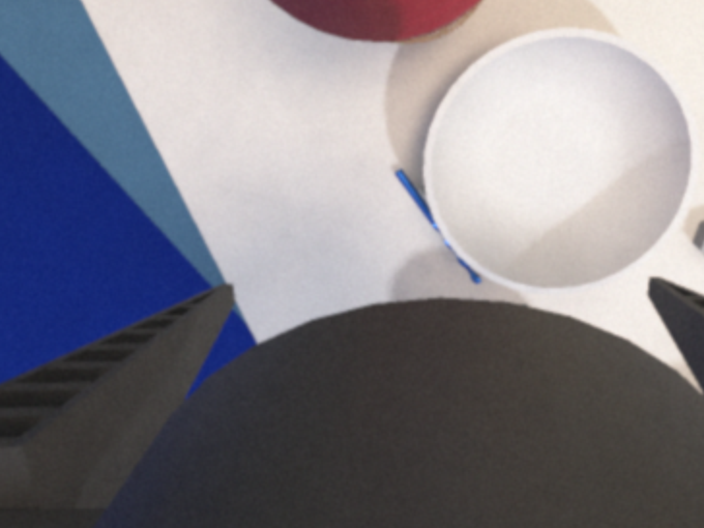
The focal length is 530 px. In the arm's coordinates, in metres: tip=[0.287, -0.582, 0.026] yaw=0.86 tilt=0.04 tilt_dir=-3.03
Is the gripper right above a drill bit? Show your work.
Drill bit: at (426, 213)
Going straight down, the gripper lands at: (444, 185)
Gap right in the picture ~ -0.008 m
Gap up in the picture ~ -0.018 m
Picture right, in the arm's axes = (cos(yaw), sin(yaw)) = (cos(0.86), sin(0.86)) = (0.652, 0.758)
Picture up, in the arm's axes = (-sin(yaw), cos(yaw)) = (-0.758, 0.652)
Move = gap right * picture right + gap up * picture up = -0.008 * (0.652, 0.758) + (-0.018) * (-0.758, 0.652) = (0.008, -0.018) m
Target = tip + move = (0.287, -0.582) + (0.008, -0.018) = (0.295, -0.600) m
Distance to move = sqrt(0.008**2 + (-0.018)**2) = 0.01970 m
Lined up (within 0.02 m)? 0.01970 < 0.02, so yes
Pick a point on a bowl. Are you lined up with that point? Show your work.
Bowl: at (561, 161)
Going straight down, the gripper lands at: (444, 185)
Gap right in the picture ~ 0.053 m
Gap up in the picture ~ 0.006 m
Picture right, in the arm's axes = (cos(yaw), sin(yaw)) = (cos(0.86), sin(0.86)) = (0.652, 0.758)
Picture up, in the arm's axes = (-sin(yaw), cos(yaw)) = (-0.758, 0.652)
Move = gap right * picture right + gap up * picture up = 0.053 * (0.652, 0.758) + 0.006 * (-0.758, 0.652) = (0.030, 0.044) m
Target = tip + move = (0.287, -0.582) + (0.030, 0.044) = (0.317, -0.538) m
Distance to move = sqrt(0.030**2 + 0.044**2) = 0.053 m
Lined up (within 0.02 m)? 0.053 >= 0.02, so no
